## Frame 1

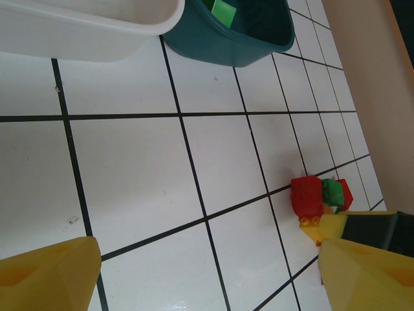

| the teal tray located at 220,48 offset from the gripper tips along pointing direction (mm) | 193 |
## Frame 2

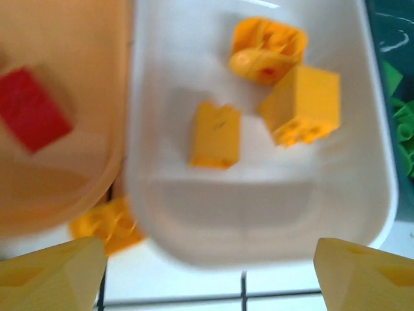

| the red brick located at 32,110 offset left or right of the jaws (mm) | left by 113 |
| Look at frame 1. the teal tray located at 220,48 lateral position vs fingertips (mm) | right by 12 |
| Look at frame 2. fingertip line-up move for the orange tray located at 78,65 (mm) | left by 102 / up by 48 |
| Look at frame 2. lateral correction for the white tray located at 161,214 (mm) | left by 34 |
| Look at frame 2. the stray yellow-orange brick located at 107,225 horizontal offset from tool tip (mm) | left by 63 |
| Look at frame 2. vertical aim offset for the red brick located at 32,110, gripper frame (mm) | up by 27 |
